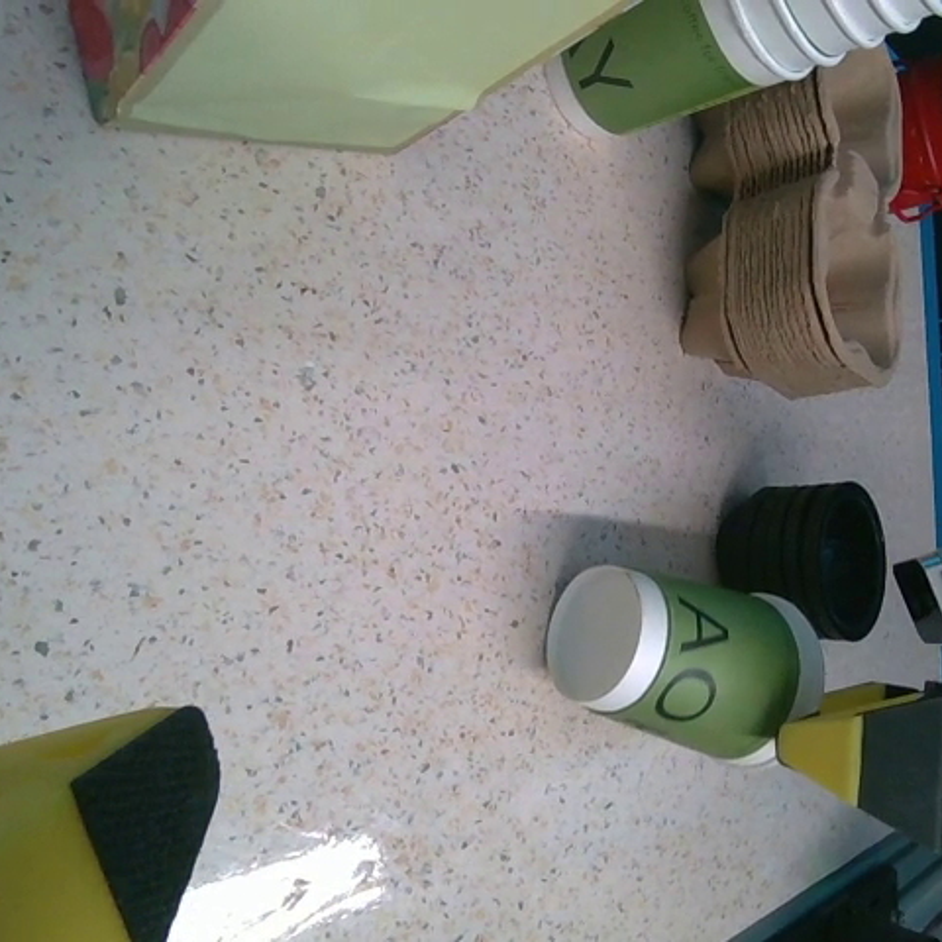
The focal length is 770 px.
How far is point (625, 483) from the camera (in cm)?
39.9
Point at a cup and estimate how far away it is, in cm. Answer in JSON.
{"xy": [699, 666], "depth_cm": 32.0}
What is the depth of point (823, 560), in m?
0.41
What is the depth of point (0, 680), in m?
0.20
